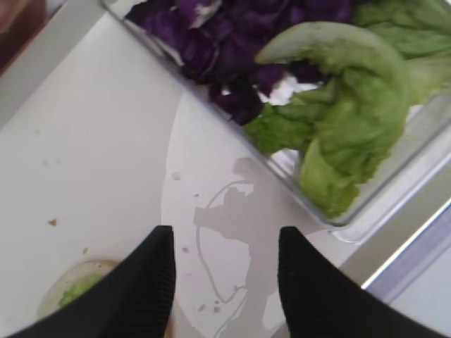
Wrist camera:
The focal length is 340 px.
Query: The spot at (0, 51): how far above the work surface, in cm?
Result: 1.7
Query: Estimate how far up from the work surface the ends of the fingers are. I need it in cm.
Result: 10.6
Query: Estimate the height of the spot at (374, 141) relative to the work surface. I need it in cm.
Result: 3.1
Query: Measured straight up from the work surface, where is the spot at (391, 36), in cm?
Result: 2.7
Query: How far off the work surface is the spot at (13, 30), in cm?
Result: 2.0
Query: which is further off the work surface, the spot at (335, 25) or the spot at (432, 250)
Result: spot at (335, 25)
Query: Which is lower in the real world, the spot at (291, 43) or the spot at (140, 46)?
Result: spot at (140, 46)
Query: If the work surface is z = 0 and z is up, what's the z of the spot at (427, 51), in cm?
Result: 2.7
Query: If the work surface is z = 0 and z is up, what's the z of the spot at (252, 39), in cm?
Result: 1.9
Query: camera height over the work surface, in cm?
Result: 22.6
